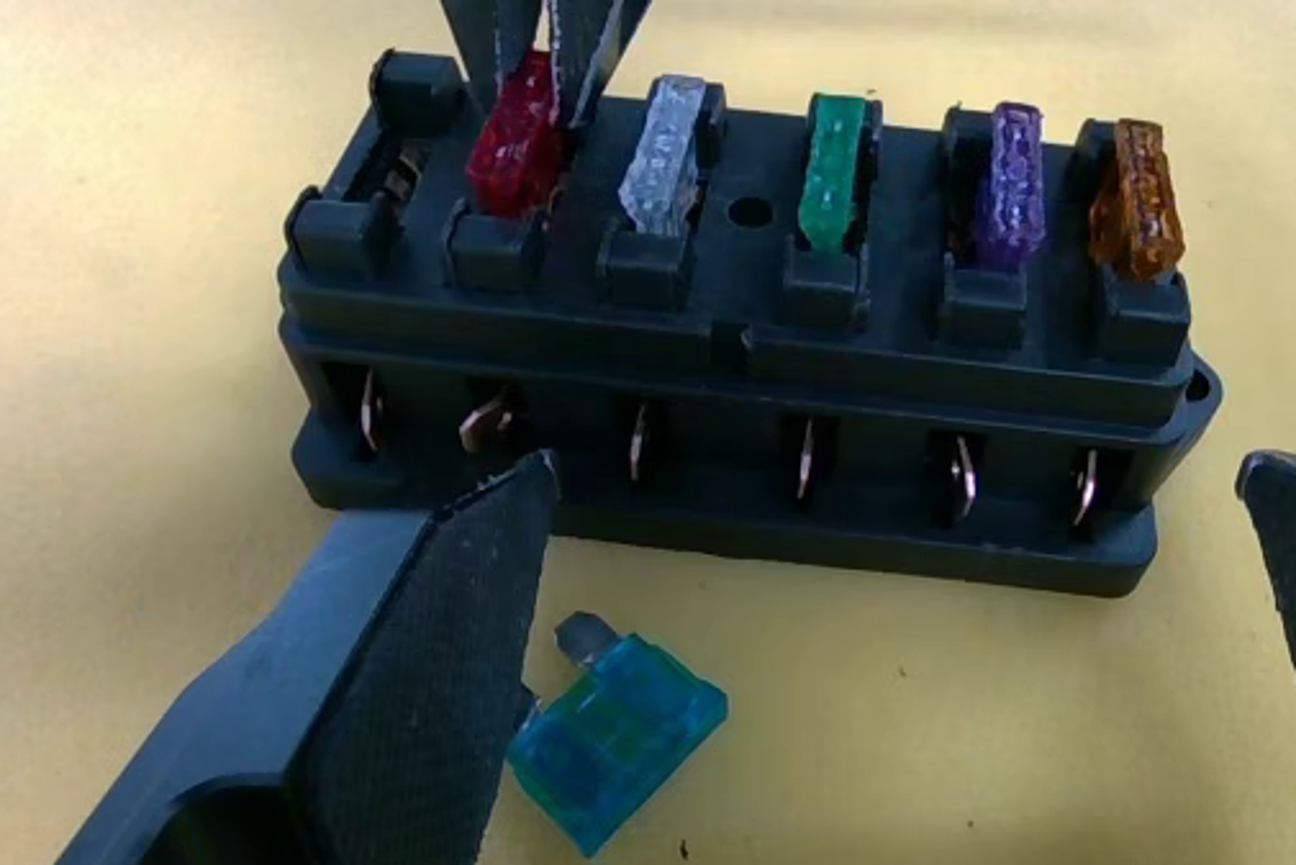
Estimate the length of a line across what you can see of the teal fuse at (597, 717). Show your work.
Physical size ≈ 1.9 cm
Opposite edges: (527, 791), (663, 651)
Size in the image = √((663 − 527)² + (791 − 651)²) = 195 px
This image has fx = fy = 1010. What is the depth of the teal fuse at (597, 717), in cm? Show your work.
Depth = focal length × physical size / size in the image = 1010 × 1.9 / 195 = 9.8 cm
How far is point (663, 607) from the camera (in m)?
0.115
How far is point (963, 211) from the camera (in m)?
0.115
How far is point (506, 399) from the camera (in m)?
0.110
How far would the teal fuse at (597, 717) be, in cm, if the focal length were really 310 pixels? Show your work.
Depth = focal length × physical size / size in the image = 310 × 1.9 / 195 = 3.0 cm
